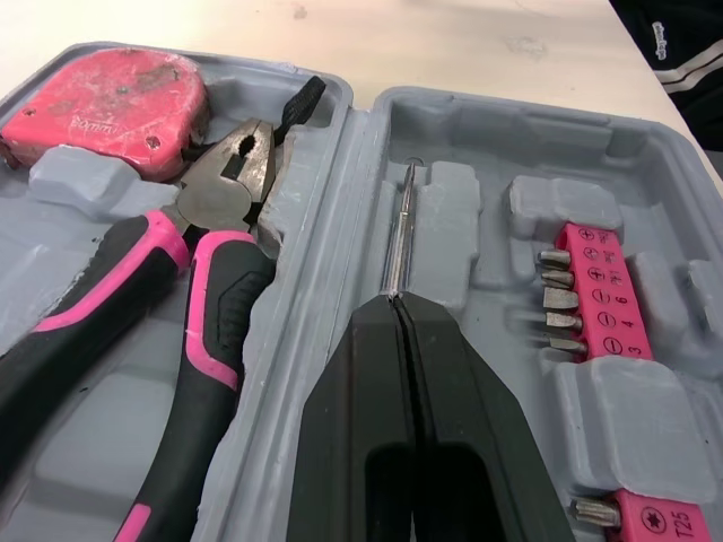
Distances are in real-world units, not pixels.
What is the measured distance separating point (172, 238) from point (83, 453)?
0.06m

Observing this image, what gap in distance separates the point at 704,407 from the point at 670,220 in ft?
0.23

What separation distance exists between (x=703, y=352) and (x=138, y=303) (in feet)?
0.49

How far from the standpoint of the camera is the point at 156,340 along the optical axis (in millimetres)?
115

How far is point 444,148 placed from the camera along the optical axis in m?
0.17

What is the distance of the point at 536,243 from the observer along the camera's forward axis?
14.1cm

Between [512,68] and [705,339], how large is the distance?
0.16m

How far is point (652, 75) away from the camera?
218 millimetres

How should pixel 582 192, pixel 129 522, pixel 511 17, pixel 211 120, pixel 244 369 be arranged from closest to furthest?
pixel 129 522 → pixel 244 369 → pixel 582 192 → pixel 211 120 → pixel 511 17

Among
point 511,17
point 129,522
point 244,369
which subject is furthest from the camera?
point 511,17

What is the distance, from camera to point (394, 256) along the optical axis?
0.399 feet

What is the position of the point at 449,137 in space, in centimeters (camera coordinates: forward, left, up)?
(17.3, -3.4, 5.2)

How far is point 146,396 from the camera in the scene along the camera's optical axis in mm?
105

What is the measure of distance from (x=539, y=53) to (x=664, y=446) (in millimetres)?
208

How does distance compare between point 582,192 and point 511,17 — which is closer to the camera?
point 582,192

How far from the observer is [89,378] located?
0.354ft

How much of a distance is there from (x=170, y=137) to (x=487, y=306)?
121mm

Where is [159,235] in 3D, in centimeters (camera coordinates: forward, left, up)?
(12.1, 5.5, 1.0)

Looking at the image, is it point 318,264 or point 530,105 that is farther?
point 530,105

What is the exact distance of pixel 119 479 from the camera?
94mm

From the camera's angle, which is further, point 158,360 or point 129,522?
point 158,360

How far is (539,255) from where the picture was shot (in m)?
0.13

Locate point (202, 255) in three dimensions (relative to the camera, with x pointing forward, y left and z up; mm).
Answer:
(119, 43, 4)
